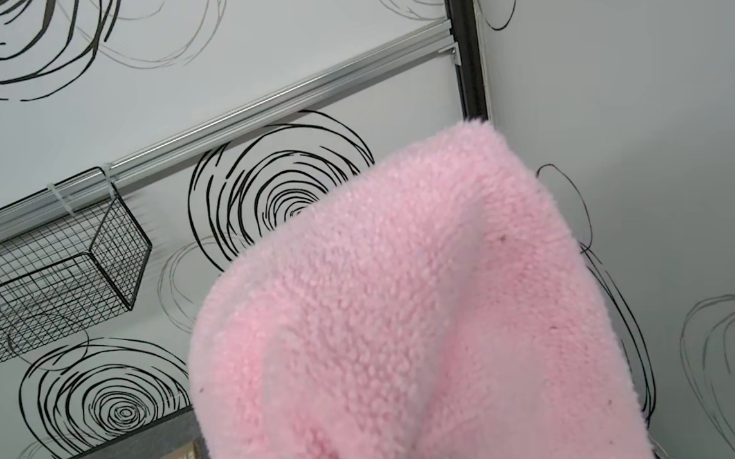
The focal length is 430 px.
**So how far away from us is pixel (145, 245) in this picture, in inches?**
I'd estimate 25.0 inches.

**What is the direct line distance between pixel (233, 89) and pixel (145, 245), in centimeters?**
Just about 25.0 centimeters.

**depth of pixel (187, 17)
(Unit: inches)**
Roughly 22.2 inches.

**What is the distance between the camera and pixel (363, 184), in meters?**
Its depth is about 0.109 meters.

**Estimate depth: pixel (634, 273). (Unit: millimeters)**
Roughly 463 millimeters from the viewpoint.

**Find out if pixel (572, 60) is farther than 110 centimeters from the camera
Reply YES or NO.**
NO

